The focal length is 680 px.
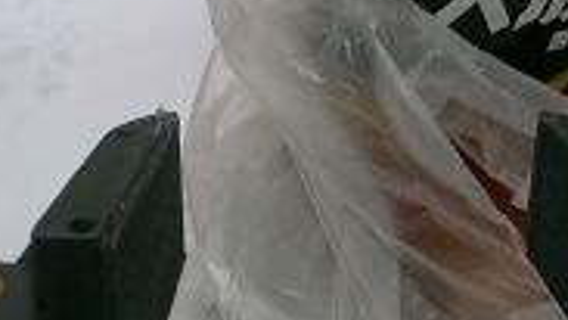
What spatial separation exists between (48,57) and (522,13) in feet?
0.701

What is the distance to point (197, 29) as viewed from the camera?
12.38 inches

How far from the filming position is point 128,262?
78 mm

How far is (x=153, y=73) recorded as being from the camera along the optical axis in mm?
291

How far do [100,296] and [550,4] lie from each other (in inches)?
5.10

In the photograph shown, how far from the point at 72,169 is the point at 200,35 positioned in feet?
0.308

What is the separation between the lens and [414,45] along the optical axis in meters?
0.135

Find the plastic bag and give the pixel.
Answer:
(327, 219)

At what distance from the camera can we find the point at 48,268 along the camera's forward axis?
7.3cm

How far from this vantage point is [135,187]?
8.4cm

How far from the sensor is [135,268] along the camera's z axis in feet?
0.266

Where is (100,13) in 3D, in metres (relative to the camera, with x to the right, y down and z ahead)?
(-0.088, -0.070, 0.321)

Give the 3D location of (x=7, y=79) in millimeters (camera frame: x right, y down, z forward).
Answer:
(-118, -35, 287)

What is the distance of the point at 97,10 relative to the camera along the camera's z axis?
0.324 m
